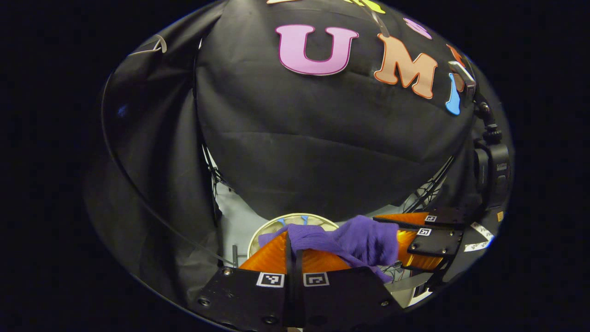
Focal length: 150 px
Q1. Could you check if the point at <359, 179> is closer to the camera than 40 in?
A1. Yes

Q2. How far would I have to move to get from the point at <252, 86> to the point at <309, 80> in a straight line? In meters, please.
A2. Best guess: 0.197 m.

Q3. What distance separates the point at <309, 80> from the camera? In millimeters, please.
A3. Its depth is about 406 mm.

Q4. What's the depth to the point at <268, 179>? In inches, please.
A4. 25.2 in, roughly.

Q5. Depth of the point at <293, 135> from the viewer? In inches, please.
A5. Somewhere near 20.1 in.

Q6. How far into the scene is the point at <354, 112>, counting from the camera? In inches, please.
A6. 17.7 in or so.

